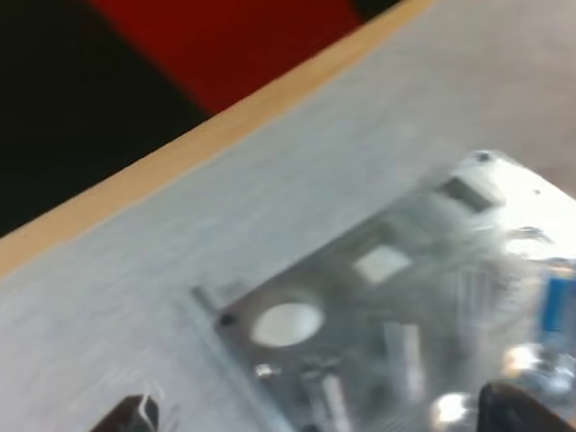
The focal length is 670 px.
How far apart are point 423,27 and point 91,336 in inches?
17.38

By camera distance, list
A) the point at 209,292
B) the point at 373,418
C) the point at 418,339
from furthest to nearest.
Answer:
the point at 209,292
the point at 418,339
the point at 373,418

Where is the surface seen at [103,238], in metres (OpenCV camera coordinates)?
(-0.153, 0.018, 0.561)

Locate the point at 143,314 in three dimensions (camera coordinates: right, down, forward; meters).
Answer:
(-0.107, 0.073, 0.498)

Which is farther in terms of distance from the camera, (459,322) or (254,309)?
(254,309)

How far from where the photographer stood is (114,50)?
2.852 ft

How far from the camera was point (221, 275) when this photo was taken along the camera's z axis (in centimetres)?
51.1

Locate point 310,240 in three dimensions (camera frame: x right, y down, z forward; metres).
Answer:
(0.017, 0.019, 0.520)

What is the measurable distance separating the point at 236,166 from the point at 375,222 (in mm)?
184

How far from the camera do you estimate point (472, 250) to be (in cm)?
42.1

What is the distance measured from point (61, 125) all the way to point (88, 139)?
0.047 metres

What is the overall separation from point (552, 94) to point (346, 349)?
1.098 ft

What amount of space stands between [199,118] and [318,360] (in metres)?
0.684

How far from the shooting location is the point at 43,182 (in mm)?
911

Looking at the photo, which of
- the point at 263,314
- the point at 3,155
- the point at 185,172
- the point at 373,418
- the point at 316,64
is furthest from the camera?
the point at 3,155

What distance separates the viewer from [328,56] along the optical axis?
68.7 centimetres

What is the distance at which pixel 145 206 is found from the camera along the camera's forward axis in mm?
580

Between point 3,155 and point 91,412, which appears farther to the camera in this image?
point 3,155

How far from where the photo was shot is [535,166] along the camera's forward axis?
53.5cm

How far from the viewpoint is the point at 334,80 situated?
25.83 inches

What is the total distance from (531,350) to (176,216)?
0.308 m

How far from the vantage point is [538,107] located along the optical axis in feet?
1.904

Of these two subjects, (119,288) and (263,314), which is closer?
(263,314)
